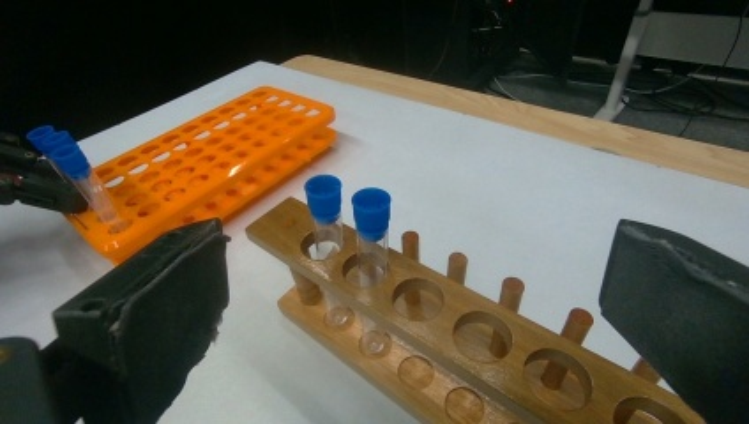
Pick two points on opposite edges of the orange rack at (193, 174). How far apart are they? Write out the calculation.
Physical span ~ 24.1 cm
Opposite edges: (79, 233), (331, 108)
Span in the image = sqrt((331 - 79)**2 + (233 - 108)**2) = 281 px
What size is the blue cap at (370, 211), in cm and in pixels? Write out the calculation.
Physical span ~ 2.3 cm
Opposite edges: (370, 188), (370, 241)
Span in the image = 241 - 188 = 53 px
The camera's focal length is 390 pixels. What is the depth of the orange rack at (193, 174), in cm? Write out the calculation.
Depth = focal length * physical span / span in the image = 390 * 24.1 / 281 = 33.4 cm
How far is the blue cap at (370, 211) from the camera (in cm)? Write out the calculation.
Depth = focal length * physical span / span in the image = 390 * 2.3 / 53 = 16.9 cm
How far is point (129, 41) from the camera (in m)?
1.045
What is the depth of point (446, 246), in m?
0.303
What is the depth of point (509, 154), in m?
0.387
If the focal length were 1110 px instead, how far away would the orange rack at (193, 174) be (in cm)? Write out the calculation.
Depth = focal length * physical span / span in the image = 1110 * 24.1 / 281 = 95.2 cm
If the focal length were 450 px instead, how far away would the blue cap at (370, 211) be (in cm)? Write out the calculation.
Depth = focal length * physical span / span in the image = 450 * 2.3 / 53 = 19.5 cm
